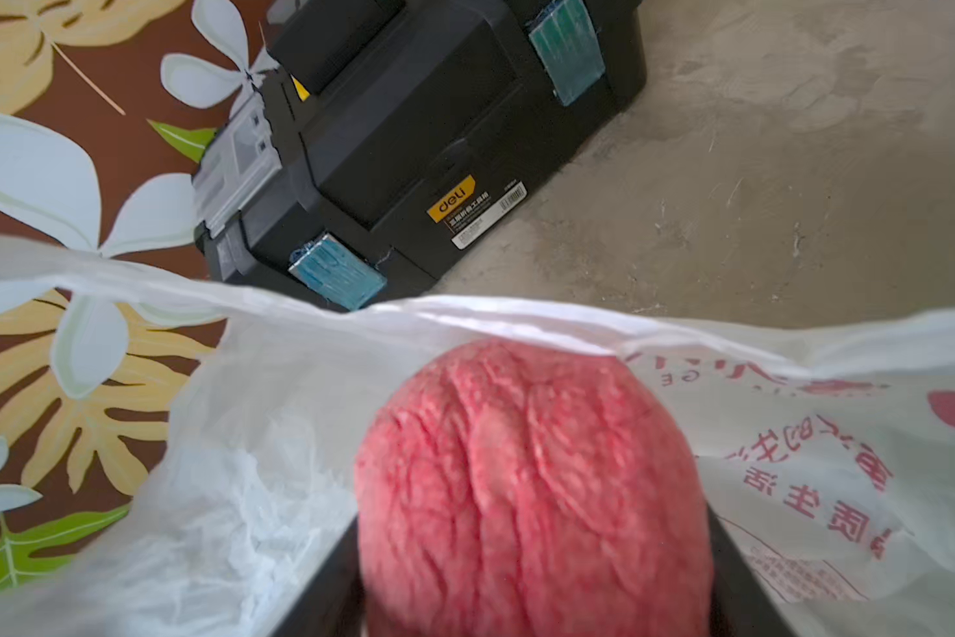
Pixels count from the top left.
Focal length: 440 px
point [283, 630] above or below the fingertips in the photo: below
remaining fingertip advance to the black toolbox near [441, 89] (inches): 11.2
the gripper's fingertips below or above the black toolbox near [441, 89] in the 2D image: below
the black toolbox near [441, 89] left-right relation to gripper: left
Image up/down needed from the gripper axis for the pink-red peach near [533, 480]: up
